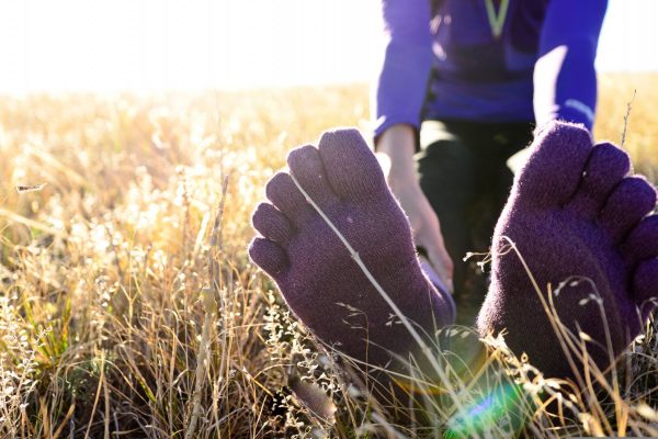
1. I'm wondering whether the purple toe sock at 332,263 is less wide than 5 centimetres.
Nope.
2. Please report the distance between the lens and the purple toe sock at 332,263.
~66.3 centimetres.
